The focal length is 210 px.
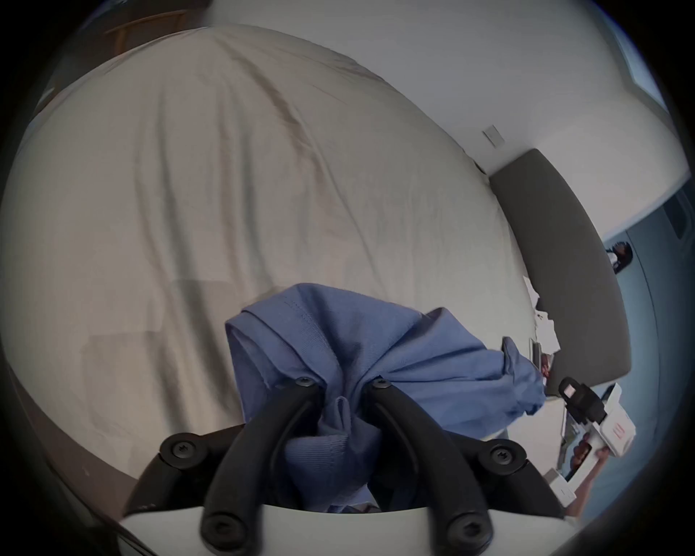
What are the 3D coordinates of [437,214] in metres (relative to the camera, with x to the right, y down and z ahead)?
(0.168, -0.121, 0.353)

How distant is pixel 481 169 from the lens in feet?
3.940

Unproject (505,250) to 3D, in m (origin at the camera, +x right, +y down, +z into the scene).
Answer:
(0.606, -0.109, 0.639)

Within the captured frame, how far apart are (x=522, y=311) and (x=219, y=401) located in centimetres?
83.9

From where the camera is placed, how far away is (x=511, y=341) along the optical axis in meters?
0.354

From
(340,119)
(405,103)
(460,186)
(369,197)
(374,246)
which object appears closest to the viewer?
(374,246)

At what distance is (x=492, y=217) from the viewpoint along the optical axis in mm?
696

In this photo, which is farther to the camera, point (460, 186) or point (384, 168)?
point (460, 186)

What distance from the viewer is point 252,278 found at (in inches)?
5.55

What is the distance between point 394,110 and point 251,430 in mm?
817

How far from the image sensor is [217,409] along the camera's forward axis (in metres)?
0.096

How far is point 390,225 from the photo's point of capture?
25.5 cm

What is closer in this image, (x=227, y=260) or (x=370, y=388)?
(x=370, y=388)

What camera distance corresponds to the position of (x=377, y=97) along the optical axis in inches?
20.09

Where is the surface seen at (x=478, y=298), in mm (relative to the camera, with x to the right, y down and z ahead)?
(249, 37, 342)

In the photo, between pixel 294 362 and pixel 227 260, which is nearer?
pixel 294 362

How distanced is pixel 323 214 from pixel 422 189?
0.262m

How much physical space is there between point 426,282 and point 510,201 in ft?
4.426

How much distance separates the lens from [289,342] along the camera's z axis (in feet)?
0.349

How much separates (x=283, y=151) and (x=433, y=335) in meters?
0.240

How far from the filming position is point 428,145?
55.9 centimetres

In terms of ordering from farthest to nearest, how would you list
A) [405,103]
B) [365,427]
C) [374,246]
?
[405,103], [374,246], [365,427]

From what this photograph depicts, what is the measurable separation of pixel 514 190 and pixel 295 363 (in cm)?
159.5
